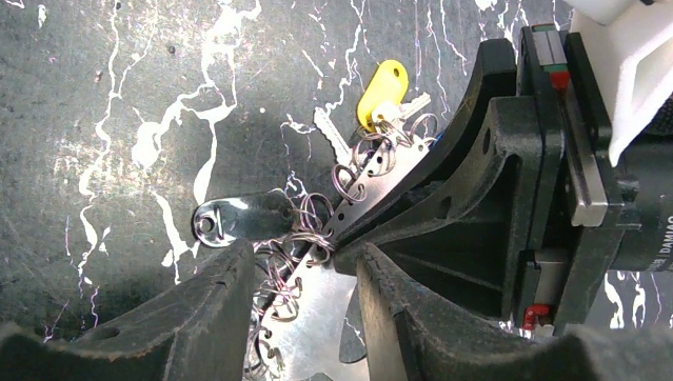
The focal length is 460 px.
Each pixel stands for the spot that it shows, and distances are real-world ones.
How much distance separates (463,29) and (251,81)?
165mm

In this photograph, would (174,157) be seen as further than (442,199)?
Yes

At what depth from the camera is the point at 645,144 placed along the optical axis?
0.14 m

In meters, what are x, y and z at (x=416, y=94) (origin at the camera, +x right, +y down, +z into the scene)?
(0.048, -0.058, 0.280)

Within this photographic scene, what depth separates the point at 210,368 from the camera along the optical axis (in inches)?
3.33

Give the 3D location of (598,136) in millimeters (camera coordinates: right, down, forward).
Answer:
(67, -14, 120)

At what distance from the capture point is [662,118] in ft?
0.46

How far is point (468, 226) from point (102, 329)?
12.2 cm

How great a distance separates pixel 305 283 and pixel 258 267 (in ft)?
0.09

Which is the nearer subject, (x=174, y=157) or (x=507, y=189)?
(x=507, y=189)

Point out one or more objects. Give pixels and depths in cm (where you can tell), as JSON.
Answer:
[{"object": "keyring", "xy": [336, 308]}, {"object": "yellow key", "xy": [382, 91], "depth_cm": 26.3}]

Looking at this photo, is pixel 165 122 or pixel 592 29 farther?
pixel 165 122

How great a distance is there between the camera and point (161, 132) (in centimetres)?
19.3

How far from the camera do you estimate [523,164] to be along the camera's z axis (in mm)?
126

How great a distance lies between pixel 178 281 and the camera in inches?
7.52

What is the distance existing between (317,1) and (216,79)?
0.08 meters

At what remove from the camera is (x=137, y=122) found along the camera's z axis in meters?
0.19

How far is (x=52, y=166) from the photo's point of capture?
169mm
